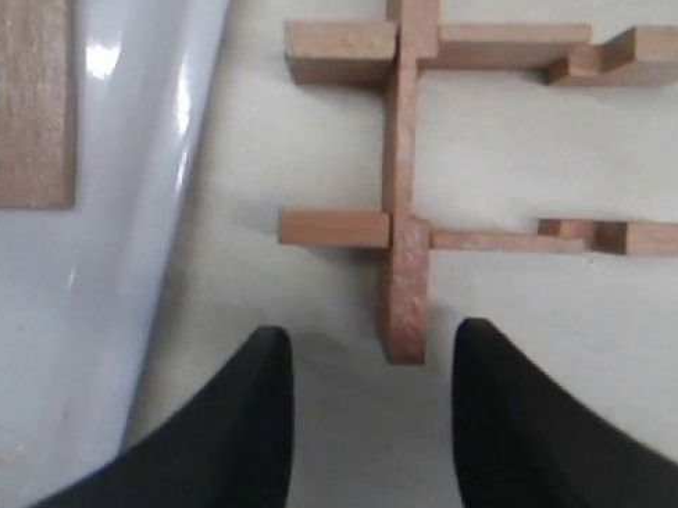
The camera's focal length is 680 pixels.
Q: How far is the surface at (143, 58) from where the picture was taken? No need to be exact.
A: Somewhere near 5 inches.
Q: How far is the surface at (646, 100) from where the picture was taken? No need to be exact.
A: Somewhere near 5 inches.
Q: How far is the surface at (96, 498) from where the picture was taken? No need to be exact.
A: Somewhere near 3 inches.
